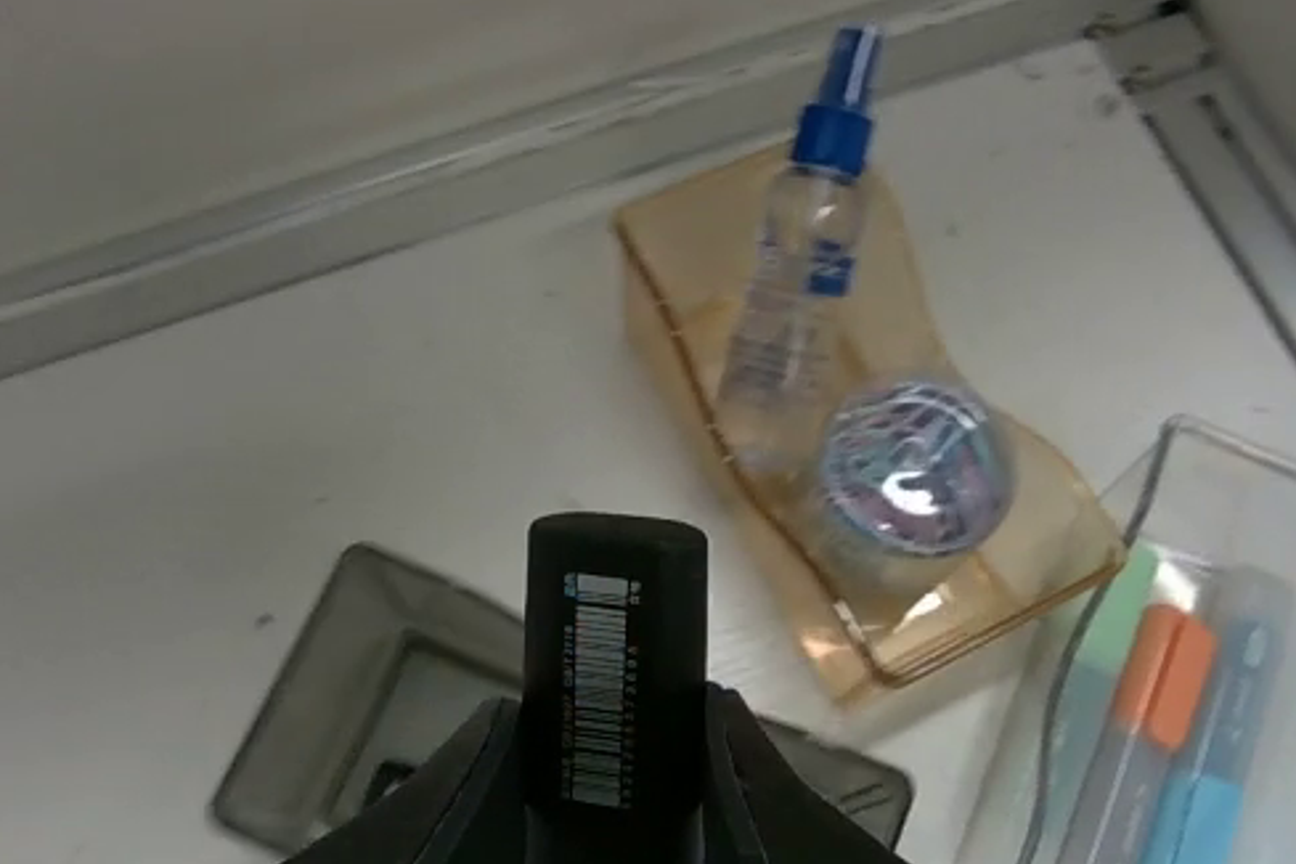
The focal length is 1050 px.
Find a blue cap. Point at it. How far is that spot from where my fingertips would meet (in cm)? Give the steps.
Where the fingertips would meet: at (617, 715), depth: about 14.9 cm
Blue cap: at (836, 128), depth: about 30.0 cm
Forward = object depth - fingertip depth = 30.0 - 14.9 = 15.1 cm
Right of the fingertips: about 5.7 cm
Down from the fingertips: about -14.9 cm
Straight-line distance = sqrt(forward^2 + right^2 + down^2) = sqrt(15.1^2 + 5.7^2 + (-14.9)^2) = 22.0 cm
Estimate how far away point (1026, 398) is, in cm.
36.7
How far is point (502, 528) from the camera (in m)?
0.345
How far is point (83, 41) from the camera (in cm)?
30.1
